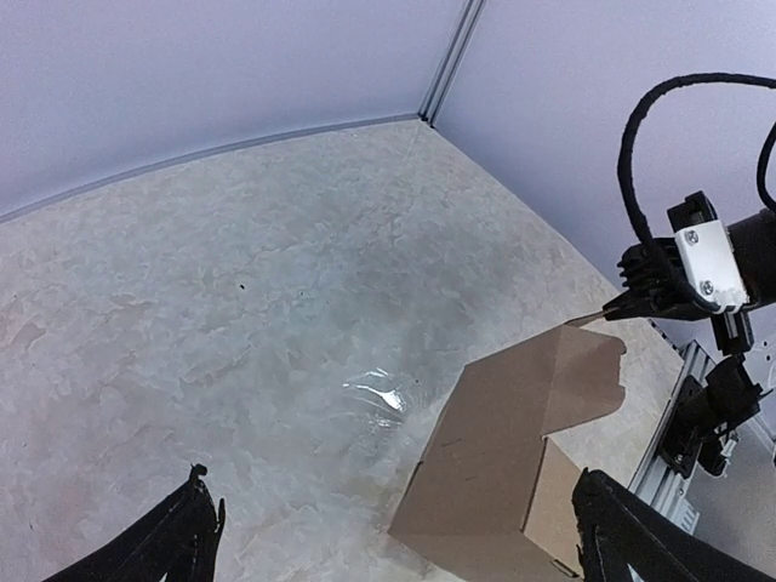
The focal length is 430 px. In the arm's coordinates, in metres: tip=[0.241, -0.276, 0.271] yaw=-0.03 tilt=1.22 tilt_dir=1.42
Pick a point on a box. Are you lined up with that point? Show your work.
Box: pixel (485, 485)
Spot straight below the gripper: (291, 574)
Gap right in the image ≈ 0.105 m
Gap up in the image ≈ 0.049 m
Image right, in the arm's axes = (cos(yaw), sin(yaw)) = (cos(-0.03), sin(-0.03)) = (1.000, -0.030)
Image up, in the arm's axes = (-sin(yaw), cos(yaw)) = (0.030, 1.000)
Move = gap right × image right + gap up × image up = 0.105 × (1.000, -0.030) + 0.049 × (0.030, 1.000) = (0.106, 0.046) m
Target = tip + move = (0.241, -0.276) + (0.106, 0.046) = (0.347, -0.230) m
Length of the move = √(0.106² + 0.046²) = 0.116 m
Lined up (within 0.02 m)? 0.116 ≥ 0.02, so no
